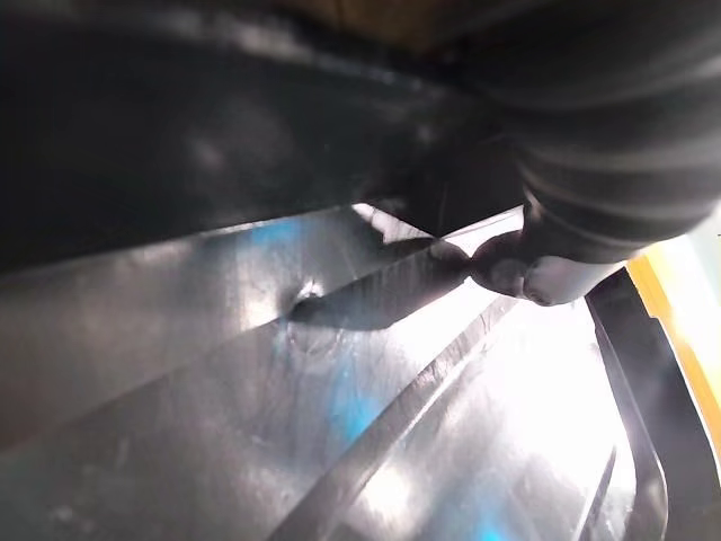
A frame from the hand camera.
Q: Camera-to-point at <141, 290> range, in cm? Answer in a sentence.
A: In camera coordinates, the point at <141, 290> has a depth of 6 cm.
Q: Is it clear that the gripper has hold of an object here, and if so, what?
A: No, no held object is clear
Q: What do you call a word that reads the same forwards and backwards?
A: A palindrome
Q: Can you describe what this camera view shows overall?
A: The view is filled with shiny, grey, metallic-looking surfaces crossed by long diagonal edges, with a few blue glints on them. A dark, ridged, rounded form fills the upper right, and a broad dark band runs across the upper left. A strip of yellow-orange shows at the right edge.
Q: how far away is the point located at <225, 147> from the camera in this shot
(Unit: cm) Answer in a sentence.
A: From the viewpoint of this photo, the point located at <225, 147> is 6 cm away.
Q: Along the viewing direction, how far away is the point at <290, 521>, in cm? Answer in a sentence.
A: The range from the camera to the point at <290, 521> is 7 cm.
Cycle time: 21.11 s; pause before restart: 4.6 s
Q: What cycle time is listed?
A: The listed cycle time is 21.11 s.
Q: camera to the point at <49, 427> distance pls
(Unit: cm) Answer in a sentence.
A: From the viewpoint of this photo, the point at <49, 427> is 5 cm away.
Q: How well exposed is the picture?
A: It is unevenly exposed, with blown-out white glare on the right and deep shadow at the top.
